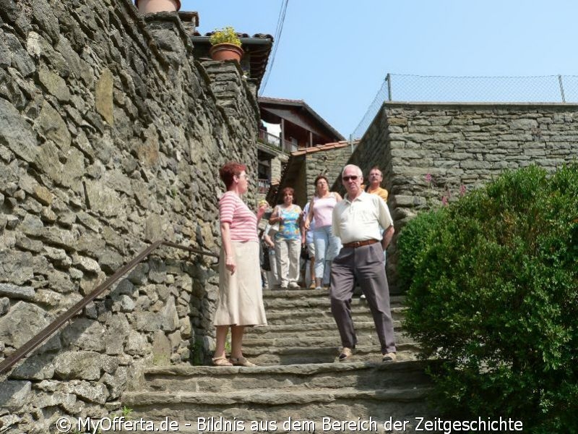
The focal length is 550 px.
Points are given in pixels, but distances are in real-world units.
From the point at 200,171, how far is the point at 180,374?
2311 mm

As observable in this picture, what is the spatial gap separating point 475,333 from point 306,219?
394 cm

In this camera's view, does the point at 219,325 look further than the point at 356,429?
Yes

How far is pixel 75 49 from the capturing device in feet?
10.2

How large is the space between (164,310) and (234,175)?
1.20 m

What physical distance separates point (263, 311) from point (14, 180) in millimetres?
2234

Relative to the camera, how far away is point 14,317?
2.38 metres

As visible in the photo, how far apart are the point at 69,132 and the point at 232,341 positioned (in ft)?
6.81

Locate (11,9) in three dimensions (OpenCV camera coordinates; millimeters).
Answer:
(-1233, -921, 2449)

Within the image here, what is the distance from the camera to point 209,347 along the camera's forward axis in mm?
5102

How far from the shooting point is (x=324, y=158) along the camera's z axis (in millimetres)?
14906

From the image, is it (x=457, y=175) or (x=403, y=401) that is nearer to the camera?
(x=403, y=401)

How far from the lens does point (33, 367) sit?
254 centimetres

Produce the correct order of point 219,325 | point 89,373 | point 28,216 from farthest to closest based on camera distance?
1. point 219,325
2. point 89,373
3. point 28,216

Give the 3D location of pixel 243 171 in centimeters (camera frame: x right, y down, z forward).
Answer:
(-37, -38, 454)

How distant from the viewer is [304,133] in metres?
29.4

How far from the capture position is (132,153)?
12.5ft

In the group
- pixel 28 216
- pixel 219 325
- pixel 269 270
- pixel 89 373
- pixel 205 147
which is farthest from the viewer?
pixel 269 270

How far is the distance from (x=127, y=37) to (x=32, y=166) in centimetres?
164

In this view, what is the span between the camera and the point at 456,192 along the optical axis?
28.0 feet

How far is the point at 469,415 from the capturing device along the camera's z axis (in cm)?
308

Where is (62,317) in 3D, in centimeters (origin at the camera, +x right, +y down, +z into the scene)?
(-107, 48, 260)

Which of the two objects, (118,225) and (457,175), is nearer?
(118,225)
